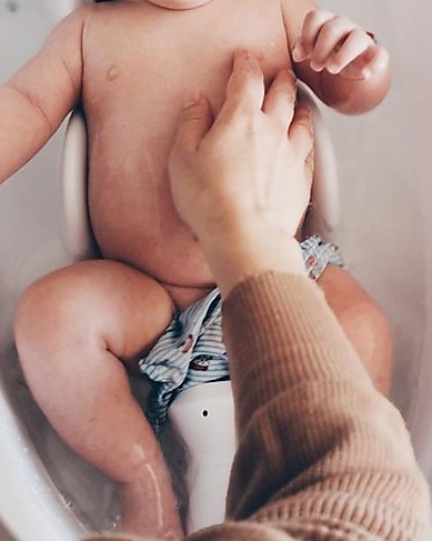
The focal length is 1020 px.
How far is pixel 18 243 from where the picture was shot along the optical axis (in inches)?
37.7

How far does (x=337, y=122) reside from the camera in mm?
1037

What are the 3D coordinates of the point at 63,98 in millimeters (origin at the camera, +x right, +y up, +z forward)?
(-138, 156, 921)

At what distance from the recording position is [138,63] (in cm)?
91

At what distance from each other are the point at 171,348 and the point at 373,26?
38cm

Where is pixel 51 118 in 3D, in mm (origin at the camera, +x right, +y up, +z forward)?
(-148, 137, 918)

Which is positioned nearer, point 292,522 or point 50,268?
point 292,522

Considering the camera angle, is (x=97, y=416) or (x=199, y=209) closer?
(x=199, y=209)

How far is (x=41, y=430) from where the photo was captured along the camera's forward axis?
0.86 metres

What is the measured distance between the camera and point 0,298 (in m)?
0.91

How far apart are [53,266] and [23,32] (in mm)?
249

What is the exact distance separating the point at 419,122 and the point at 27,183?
379mm

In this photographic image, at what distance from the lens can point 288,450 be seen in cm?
53

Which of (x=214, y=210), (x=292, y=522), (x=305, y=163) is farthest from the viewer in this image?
(x=305, y=163)

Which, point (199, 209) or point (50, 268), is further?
point (50, 268)

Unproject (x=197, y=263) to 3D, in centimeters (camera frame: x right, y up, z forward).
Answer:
(-2, 1, 88)

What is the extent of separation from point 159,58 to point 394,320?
12.6 inches

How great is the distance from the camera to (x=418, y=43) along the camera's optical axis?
942 mm

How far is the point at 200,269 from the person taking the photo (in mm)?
882

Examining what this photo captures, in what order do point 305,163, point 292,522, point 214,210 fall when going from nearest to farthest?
1. point 292,522
2. point 214,210
3. point 305,163

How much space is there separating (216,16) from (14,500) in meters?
0.45

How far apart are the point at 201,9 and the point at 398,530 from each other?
56 centimetres

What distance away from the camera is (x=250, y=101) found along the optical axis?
2.52 ft
